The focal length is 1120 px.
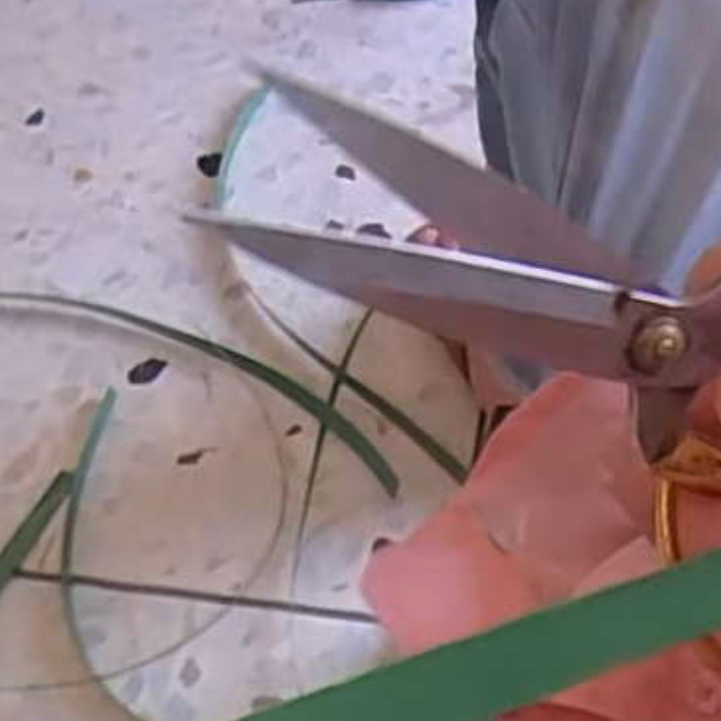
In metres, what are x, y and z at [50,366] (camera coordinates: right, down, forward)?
(-0.235, 0.001, 0.919)

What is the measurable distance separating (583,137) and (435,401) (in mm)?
446

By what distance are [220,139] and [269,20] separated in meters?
0.137

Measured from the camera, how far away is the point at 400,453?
0.822m

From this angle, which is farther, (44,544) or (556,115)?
(44,544)

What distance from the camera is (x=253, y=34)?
1.060m

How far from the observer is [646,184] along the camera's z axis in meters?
0.398

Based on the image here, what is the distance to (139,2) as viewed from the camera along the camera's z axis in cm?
108.3

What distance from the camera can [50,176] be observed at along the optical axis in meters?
1.004

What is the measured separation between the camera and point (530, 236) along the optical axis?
0.170 metres

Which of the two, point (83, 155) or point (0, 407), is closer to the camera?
point (0, 407)

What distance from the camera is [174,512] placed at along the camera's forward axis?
2.762 ft

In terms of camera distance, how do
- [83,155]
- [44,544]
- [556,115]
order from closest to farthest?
[556,115]
[44,544]
[83,155]

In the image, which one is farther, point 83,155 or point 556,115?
point 83,155

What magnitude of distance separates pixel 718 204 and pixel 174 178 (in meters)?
0.671

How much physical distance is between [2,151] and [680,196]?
77.2cm

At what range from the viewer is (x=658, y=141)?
15.66 inches

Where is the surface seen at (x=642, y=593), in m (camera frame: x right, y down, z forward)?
(0.044, 0.036, 0.176)

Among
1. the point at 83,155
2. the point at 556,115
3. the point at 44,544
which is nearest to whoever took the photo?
the point at 556,115

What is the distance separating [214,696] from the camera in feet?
2.565

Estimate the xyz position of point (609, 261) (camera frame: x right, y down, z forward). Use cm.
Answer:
(4.0, -1.6, 17.6)

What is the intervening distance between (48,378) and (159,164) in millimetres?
207

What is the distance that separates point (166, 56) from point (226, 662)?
21.67 inches
